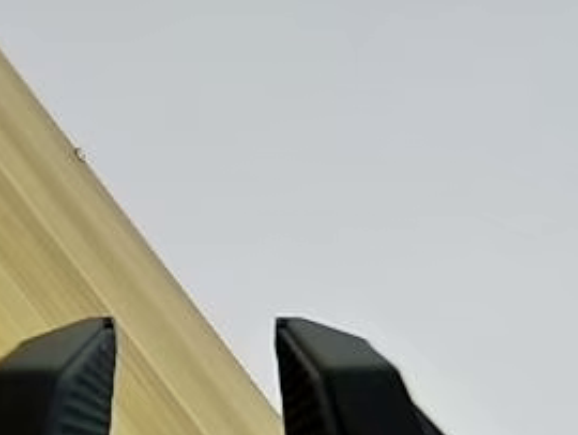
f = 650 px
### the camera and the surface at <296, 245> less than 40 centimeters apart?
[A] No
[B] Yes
[A]

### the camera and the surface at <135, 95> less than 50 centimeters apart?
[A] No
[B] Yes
[A]

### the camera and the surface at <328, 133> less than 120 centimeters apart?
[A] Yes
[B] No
[A]

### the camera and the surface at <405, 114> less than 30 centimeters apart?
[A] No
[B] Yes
[A]

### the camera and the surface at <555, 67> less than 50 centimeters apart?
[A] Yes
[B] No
[B]

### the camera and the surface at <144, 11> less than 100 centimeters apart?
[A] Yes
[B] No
[A]

